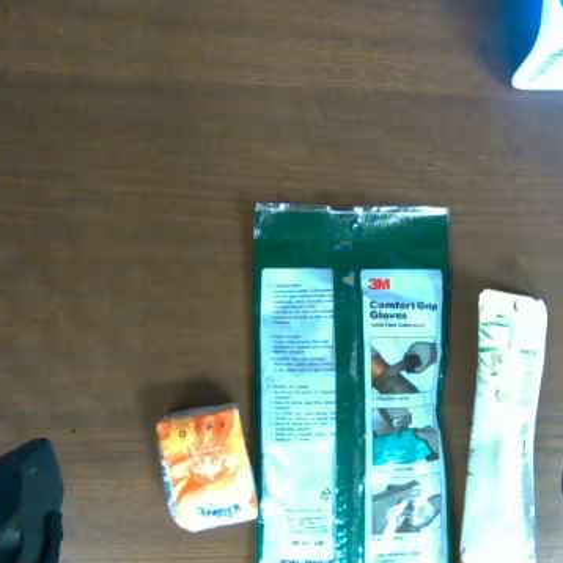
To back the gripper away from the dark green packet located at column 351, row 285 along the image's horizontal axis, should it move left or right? left
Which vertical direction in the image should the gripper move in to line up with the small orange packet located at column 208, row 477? down
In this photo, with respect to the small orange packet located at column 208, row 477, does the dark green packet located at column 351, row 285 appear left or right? right
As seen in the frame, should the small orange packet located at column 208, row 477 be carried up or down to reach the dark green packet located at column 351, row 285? up
